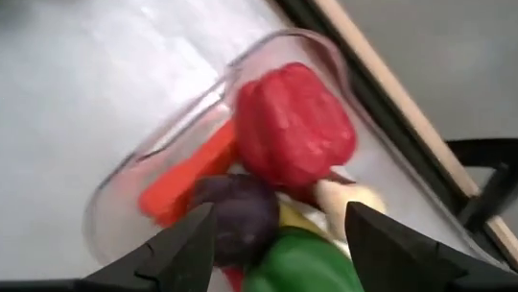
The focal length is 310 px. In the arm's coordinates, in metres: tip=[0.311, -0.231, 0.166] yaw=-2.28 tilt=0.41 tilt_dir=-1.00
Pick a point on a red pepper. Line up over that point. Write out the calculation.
Red pepper: pixel (294, 124)
Going straight down, the gripper lands at: (252, 198)
Offset right in the image: about 0.025 m
Offset up in the image: about 0.045 m
Image right, in the arm's axes = (cos(yaw), sin(yaw)) = (cos(-2.28), sin(-2.28)) = (-0.651, -0.759)
Image up, in the arm's axes = (-sin(yaw), cos(yaw)) = (0.759, -0.651)
Move = offset right * image right + offset up * image up = 0.025 * (-0.651, -0.759) + 0.045 * (0.759, -0.651) = (0.018, -0.048) m
Target = tip + move = (0.311, -0.231) + (0.018, -0.048) = (0.329, -0.279) m
Distance to move = sqrt(0.018^2 + (-0.048)^2) = 0.051 m
Lined up before the move (within 0.02 m)? 0.051 >= 0.02, so no
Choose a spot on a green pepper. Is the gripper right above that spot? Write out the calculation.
Green pepper: pixel (311, 282)
Going straight down, the gripper lands at: (252, 198)
Offset right in the image: about 0.033 m
Offset up in the image: about -0.049 m
Image right, in the arm's axes = (cos(yaw), sin(yaw)) = (cos(-2.28), sin(-2.28)) = (-0.651, -0.759)
Image up, in the arm's axes = (-sin(yaw), cos(yaw)) = (0.759, -0.651)
Move = offset right * image right + offset up * image up = 0.033 * (-0.651, -0.759) + (-0.049) * (0.759, -0.651) = (-0.059, 0.007) m
Target = tip + move = (0.311, -0.231) + (-0.059, 0.007) = (0.252, -0.224) m
Distance to move = sqrt((-0.059)^2 + 0.007^2) = 0.059 m
Lined up (within 0.02 m)? 0.059 >= 0.02, so no
